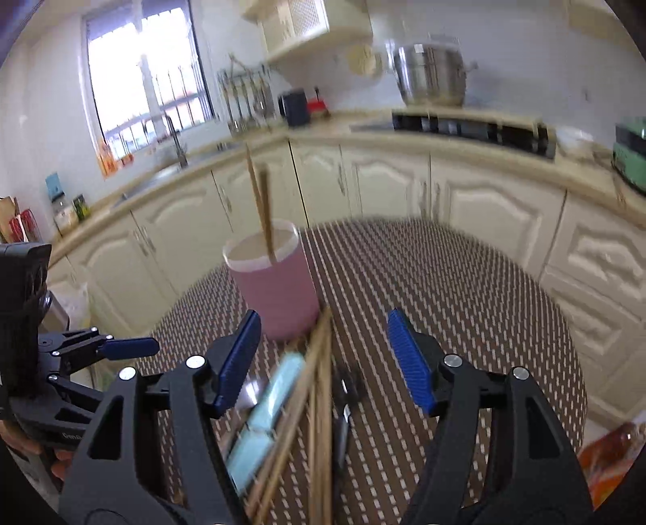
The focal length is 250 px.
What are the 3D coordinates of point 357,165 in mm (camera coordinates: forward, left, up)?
(885, -121, 310)

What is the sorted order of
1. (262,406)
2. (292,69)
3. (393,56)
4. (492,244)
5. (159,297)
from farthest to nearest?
(292,69) > (159,297) > (393,56) > (492,244) > (262,406)

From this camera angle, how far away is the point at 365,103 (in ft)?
4.38

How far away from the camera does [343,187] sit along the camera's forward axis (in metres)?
1.02

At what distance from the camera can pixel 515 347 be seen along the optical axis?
7.34 inches

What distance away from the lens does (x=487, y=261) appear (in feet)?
0.98

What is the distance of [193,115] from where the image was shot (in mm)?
1348

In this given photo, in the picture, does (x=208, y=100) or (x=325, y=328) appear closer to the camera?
(x=325, y=328)

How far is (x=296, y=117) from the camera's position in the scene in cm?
129.0

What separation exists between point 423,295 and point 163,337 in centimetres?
35.8

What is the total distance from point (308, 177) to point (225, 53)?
3.717 ft

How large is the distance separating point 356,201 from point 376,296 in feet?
2.48

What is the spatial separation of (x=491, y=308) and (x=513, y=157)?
42.0cm

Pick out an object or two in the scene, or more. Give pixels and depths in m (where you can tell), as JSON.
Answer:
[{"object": "hob", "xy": [464, 125], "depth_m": 0.618}, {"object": "cup", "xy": [275, 291], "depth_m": 0.233}, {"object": "sink", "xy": [165, 173]}, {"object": "loose chopsticks", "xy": [326, 385], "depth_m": 0.205}]

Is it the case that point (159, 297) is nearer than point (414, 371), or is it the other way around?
point (414, 371)

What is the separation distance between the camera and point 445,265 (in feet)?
1.03

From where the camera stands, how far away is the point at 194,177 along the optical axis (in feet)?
3.17

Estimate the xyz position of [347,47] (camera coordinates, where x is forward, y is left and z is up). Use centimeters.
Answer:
(115.6, -13.6, 124.1)
